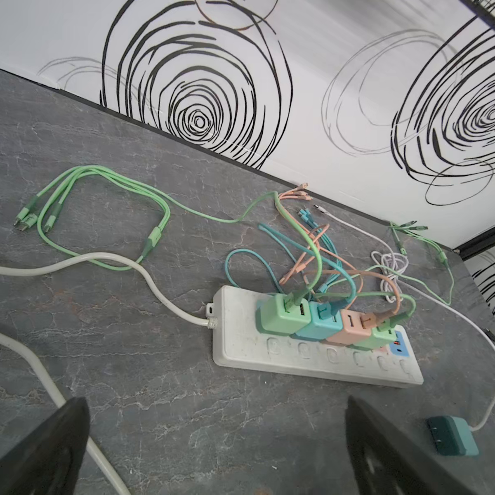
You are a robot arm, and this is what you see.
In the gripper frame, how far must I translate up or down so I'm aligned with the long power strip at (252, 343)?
For the arm to point straight at the long power strip at (252, 343), its up/down shift in gripper coordinates is 12.4 centimeters down.

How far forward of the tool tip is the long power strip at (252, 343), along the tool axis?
Along where the gripper points, the separation between its tips and the long power strip at (252, 343) is 15.9 centimeters.

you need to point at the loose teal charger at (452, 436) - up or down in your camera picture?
Pointing the TCP at the loose teal charger at (452, 436) means moving it in the image down.

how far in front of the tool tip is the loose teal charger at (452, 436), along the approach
Counting only the direction the gripper points, the loose teal charger at (452, 436) is ahead of the jaw tips by 15.3 centimeters.

